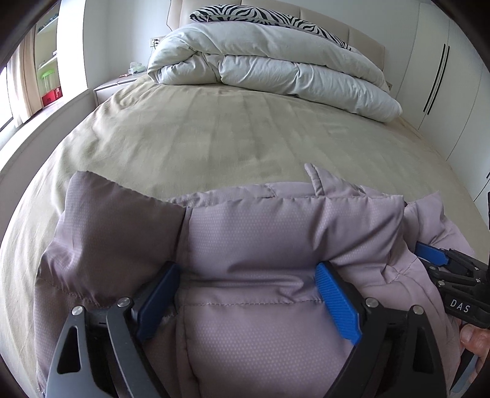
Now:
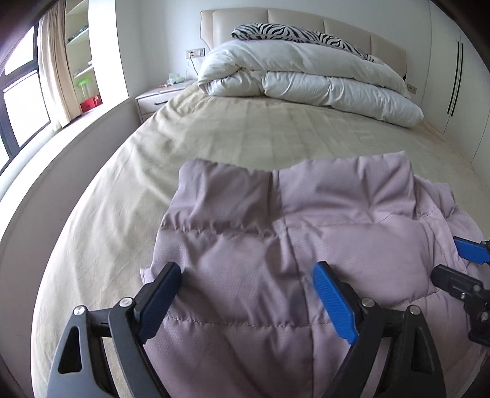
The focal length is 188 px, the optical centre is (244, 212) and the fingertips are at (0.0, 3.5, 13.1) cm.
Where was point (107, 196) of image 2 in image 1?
[27, 218]
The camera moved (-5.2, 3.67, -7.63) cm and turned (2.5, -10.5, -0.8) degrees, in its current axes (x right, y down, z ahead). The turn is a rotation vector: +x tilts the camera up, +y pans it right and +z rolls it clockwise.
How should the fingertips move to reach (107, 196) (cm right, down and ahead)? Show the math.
Same point in image 1: (27, 218)
Lens distortion: too large to triangulate
Estimated depth: about 25.4 cm
Right of the camera: about -22.8 cm
Down from the camera: about -2.6 cm
From the fingertips = (right, down, depth) - fingertips = (-22.8, -2.6, 25.4) - (0.0, 3.5, 13.1) = (-22.8, -6.1, 12.3) cm
Between the fingers? no
